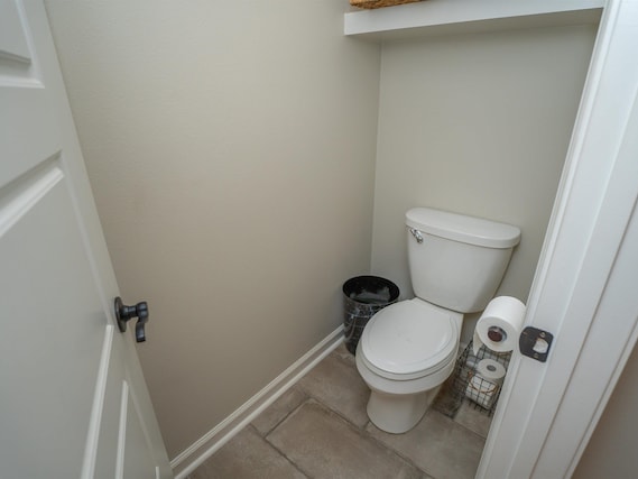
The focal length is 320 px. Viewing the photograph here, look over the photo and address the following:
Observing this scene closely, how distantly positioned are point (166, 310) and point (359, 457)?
0.99m

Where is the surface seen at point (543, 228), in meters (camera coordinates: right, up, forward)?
(0.98, 0.05, 1.40)

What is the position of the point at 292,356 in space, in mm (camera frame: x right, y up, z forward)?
(-137, -601, 1675)

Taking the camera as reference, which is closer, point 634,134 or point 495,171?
point 634,134

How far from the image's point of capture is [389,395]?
4.26ft

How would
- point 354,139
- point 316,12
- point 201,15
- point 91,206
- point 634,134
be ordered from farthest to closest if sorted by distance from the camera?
point 354,139
point 316,12
point 201,15
point 91,206
point 634,134

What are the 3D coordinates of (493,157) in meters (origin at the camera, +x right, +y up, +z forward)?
(0.79, 0.37, 1.45)

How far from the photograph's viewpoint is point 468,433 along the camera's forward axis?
4.76 feet

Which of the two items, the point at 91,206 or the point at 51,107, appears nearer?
the point at 51,107

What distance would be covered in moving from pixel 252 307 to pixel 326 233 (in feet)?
1.71

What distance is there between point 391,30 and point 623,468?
1.53 metres

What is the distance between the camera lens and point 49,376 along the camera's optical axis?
0.34 metres

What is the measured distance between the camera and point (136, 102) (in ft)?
2.93

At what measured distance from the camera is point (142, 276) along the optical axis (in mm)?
1013

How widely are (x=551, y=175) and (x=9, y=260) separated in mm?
1646

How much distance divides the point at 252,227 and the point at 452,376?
4.24ft

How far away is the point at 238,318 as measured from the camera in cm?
134

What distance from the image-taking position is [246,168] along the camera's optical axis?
1194mm

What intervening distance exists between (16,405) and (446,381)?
179cm

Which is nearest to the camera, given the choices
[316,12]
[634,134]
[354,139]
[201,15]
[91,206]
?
[634,134]

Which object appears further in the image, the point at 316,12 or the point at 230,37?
the point at 316,12

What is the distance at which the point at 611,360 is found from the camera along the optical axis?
0.54 m

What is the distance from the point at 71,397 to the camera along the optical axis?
0.38m
